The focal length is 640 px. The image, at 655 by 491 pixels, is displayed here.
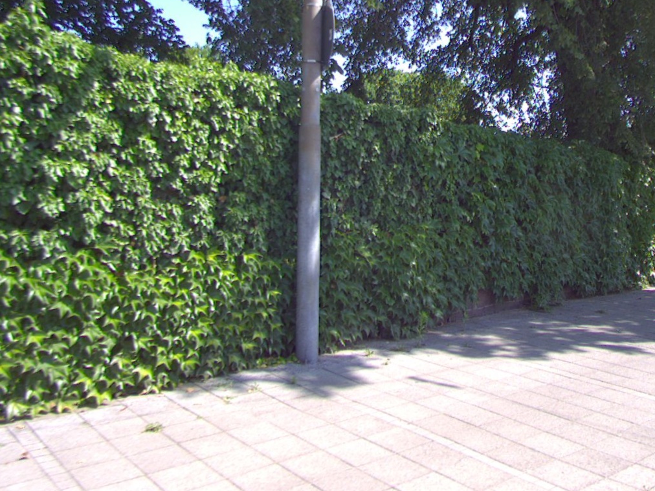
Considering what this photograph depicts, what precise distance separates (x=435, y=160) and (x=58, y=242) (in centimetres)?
397

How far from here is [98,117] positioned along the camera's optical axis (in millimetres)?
4619

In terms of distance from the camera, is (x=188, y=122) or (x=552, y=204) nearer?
(x=188, y=122)

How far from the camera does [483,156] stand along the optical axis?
7495 millimetres

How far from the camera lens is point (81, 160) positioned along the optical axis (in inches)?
178

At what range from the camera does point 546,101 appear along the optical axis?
10.8m

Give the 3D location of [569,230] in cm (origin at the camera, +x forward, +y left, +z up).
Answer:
(900, -347, 20)

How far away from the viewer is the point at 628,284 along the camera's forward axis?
10066 millimetres

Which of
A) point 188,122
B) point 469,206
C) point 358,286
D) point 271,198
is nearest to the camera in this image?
point 188,122

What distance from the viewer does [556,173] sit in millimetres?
8713

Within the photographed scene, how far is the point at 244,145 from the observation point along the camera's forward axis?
5.42 m

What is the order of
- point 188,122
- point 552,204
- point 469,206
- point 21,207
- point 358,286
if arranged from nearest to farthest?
point 21,207 < point 188,122 < point 358,286 < point 469,206 < point 552,204

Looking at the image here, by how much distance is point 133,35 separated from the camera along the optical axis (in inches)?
180

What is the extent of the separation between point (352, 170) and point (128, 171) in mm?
2197

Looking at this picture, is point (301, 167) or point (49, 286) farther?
point (301, 167)

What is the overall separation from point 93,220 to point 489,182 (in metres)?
4.75

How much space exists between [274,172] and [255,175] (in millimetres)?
166

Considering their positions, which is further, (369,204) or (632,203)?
(632,203)

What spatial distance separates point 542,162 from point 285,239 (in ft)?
14.3

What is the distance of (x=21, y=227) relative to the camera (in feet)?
14.1

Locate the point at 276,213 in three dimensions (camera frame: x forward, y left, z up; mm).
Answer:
(5727, 448, 280)

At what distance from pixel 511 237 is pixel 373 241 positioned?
2.51 m

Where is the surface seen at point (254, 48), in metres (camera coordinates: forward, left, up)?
(6.49, 0.74, 1.94)
